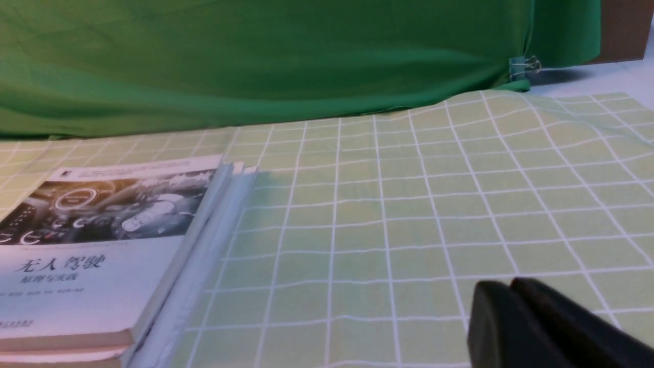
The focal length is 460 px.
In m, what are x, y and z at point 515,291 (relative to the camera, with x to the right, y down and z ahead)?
(0.039, 0.021, 0.101)

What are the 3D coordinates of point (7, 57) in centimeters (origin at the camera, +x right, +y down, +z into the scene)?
(-42.8, -17.6, 60.2)

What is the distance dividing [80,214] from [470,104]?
0.424 m

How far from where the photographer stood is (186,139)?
1.966 feet

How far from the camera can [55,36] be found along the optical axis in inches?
23.01

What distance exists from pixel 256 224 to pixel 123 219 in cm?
10.8

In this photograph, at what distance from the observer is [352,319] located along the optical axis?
30.9 centimetres

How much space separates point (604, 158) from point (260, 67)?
39.7 centimetres

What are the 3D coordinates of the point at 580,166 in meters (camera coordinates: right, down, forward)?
(0.221, -0.024, 0.423)

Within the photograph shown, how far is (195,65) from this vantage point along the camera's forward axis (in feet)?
1.943

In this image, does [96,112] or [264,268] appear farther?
[96,112]

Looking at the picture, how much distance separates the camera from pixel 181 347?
0.305 m

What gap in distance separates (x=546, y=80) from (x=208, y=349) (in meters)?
0.527

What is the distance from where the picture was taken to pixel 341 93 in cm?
59.7

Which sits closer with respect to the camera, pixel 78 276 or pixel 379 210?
pixel 78 276

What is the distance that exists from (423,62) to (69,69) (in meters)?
0.458

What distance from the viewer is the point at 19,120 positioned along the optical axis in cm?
64.4

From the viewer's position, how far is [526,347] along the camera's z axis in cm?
8.3

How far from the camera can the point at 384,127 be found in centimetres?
55.0

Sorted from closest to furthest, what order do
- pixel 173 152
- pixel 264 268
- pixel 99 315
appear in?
pixel 99 315 → pixel 264 268 → pixel 173 152

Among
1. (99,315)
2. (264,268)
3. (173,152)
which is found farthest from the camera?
(173,152)

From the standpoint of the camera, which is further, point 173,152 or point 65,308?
point 173,152

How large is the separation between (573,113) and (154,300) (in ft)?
1.503
